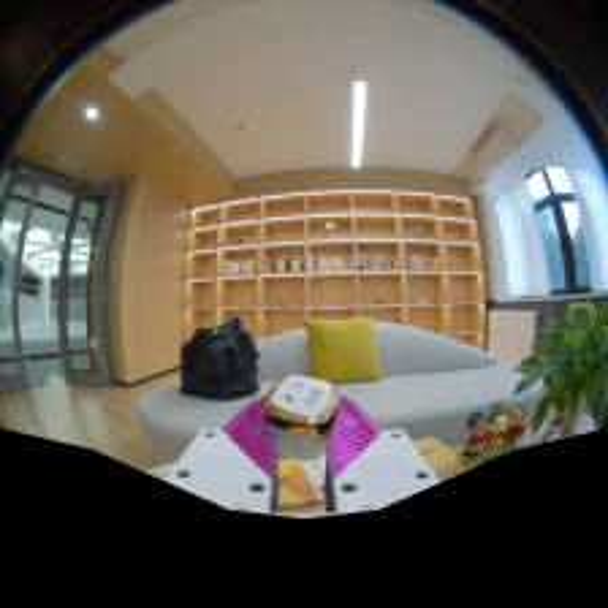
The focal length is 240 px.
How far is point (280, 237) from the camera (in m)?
2.87
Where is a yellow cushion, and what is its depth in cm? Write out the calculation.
Pixel: (340, 351)
Edges: (310, 350), (375, 350)
Span in pixels = 375 − 310 = 65 px
Real span ≈ 36.2 cm
Distance = focal length × real span ÷ span in pixels = 240 × 36.2 ÷ 65 = 133.7 cm
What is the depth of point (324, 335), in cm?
127.7
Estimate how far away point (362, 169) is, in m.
2.51
